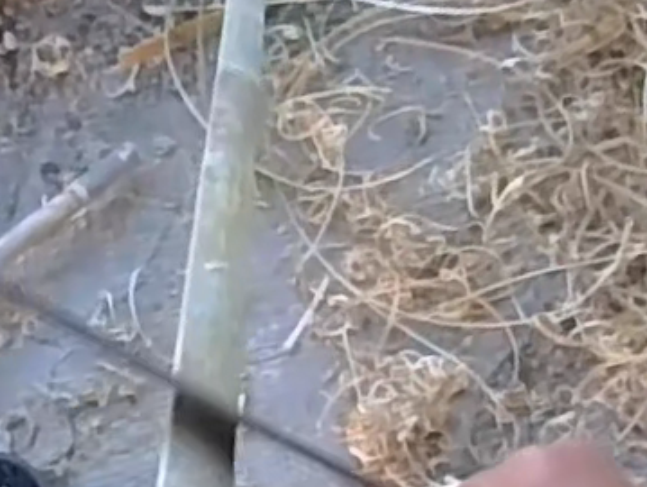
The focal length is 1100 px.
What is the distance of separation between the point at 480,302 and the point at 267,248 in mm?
174

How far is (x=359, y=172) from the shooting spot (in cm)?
88.3

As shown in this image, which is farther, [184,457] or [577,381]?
[577,381]

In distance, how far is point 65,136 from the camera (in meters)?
0.93

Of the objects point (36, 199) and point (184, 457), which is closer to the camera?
point (184, 457)

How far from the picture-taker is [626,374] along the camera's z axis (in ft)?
2.56

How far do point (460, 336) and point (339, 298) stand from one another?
0.317 ft

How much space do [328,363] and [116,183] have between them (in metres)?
0.23

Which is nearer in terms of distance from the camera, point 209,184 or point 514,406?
point 209,184

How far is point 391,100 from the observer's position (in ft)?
3.04

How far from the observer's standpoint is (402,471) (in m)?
0.78

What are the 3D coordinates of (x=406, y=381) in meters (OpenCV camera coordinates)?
(0.060, 0.100, 0.790)

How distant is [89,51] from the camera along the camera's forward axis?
95.4 centimetres

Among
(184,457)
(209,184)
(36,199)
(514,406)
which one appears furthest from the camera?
(36,199)

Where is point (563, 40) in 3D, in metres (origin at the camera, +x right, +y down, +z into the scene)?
(0.194, -0.163, 0.890)

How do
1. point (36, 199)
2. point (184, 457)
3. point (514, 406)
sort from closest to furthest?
point (184, 457) → point (514, 406) → point (36, 199)

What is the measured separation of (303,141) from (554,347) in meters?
0.26

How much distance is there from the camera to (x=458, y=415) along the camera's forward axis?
79.8 centimetres

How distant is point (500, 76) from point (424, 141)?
8.6 cm

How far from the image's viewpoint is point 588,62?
89.0 cm

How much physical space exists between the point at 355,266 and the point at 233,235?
360mm

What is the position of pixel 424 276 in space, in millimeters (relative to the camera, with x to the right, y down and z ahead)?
(77, 26, 834)

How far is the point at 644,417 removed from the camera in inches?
30.34
